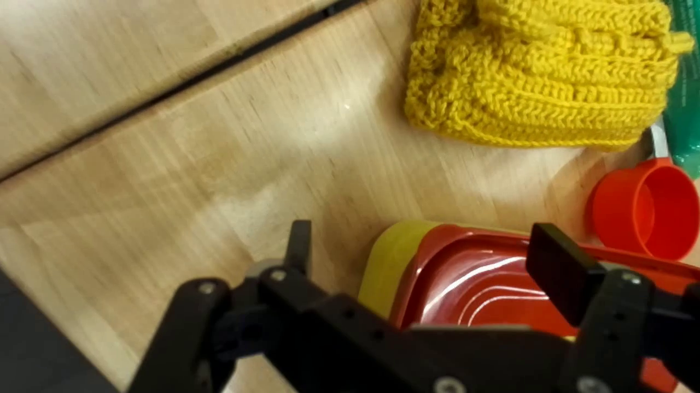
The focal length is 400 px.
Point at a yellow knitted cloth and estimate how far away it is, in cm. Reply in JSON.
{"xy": [547, 82], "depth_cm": 21.4}
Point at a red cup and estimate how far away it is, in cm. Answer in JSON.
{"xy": [645, 210], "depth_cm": 31.7}
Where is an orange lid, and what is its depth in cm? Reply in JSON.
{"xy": [481, 278], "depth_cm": 18.4}
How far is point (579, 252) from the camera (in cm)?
13.2
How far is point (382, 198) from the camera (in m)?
0.255
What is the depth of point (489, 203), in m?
0.288
